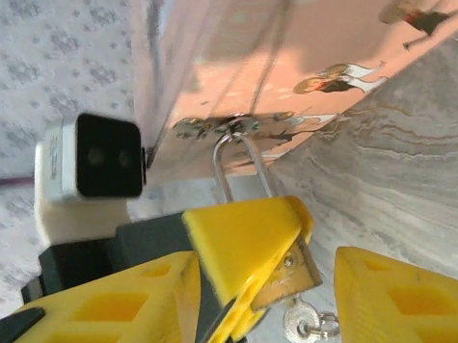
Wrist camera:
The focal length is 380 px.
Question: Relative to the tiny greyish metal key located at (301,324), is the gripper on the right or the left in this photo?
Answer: left

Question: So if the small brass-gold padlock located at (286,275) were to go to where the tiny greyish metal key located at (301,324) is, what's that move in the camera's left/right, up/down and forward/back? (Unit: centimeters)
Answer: 0.3 cm to the right, 0.8 cm down, 1.8 cm back

